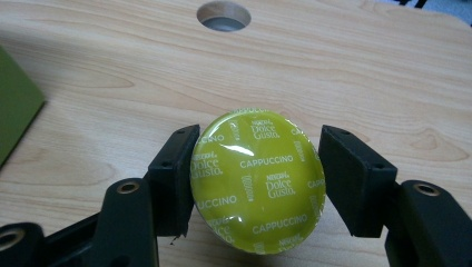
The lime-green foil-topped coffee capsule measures 0.044 metres across.
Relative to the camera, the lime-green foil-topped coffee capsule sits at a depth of 0.076 metres.
